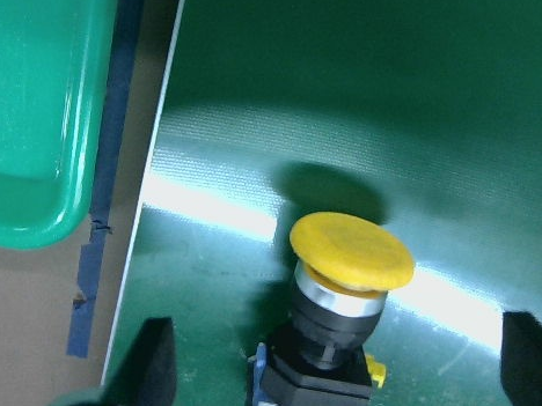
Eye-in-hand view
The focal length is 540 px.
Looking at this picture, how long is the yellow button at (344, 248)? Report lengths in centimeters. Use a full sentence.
The overall length of the yellow button at (344, 248) works out to 3.9 cm.
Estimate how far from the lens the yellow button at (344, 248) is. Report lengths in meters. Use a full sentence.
In camera coordinates, the yellow button at (344, 248) has a depth of 0.162 m.
